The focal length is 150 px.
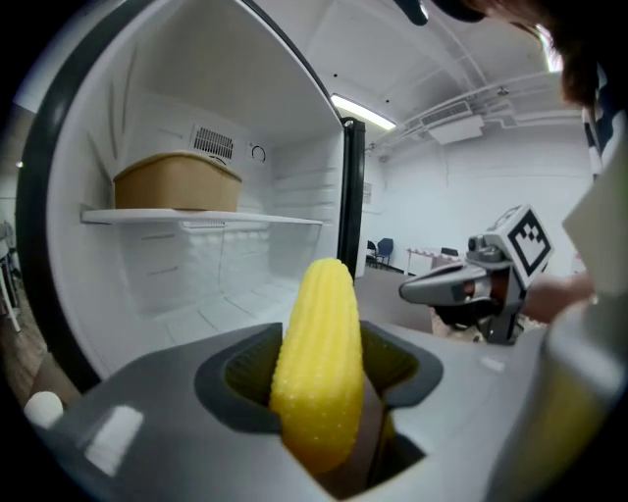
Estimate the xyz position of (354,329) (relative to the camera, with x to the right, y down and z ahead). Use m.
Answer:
(0.028, 0.059, 0.099)

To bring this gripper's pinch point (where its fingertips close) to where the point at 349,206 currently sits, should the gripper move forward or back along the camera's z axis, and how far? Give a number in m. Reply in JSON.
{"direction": "forward", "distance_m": 0.228}

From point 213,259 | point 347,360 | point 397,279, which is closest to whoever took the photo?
point 347,360

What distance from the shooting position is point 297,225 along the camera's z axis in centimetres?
38.3

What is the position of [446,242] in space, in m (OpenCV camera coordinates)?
(2.638, -0.150, 2.423)

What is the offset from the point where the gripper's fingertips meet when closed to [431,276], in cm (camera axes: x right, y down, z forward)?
(16.1, -1.3, 7.5)

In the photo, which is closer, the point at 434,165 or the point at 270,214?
the point at 270,214

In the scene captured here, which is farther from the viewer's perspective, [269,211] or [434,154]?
[434,154]

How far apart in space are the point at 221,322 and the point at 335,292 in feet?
0.73

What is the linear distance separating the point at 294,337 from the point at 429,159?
13.730ft

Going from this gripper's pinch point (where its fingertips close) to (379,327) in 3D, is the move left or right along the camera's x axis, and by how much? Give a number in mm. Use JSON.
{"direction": "right", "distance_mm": 36}

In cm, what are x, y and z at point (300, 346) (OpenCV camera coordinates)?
(-1.0, 6.1, 8.3)

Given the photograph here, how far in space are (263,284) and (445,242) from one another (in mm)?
3464

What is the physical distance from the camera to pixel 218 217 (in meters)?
0.13

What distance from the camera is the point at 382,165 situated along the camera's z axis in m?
3.70

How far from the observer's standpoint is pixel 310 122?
0.28 m

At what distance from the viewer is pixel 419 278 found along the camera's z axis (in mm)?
182

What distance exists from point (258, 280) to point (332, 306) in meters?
0.35

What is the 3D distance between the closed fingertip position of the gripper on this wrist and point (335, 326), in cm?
1.6

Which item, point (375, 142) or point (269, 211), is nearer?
point (269, 211)

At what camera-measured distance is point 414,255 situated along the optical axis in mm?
3059

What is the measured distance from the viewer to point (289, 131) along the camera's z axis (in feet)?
1.02

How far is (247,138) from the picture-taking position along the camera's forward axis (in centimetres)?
30.3

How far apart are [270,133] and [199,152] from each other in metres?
0.18

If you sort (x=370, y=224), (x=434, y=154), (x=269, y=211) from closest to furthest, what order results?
(x=269, y=211) → (x=434, y=154) → (x=370, y=224)

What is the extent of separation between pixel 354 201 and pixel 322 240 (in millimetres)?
123

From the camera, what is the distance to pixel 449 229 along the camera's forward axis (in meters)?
2.35
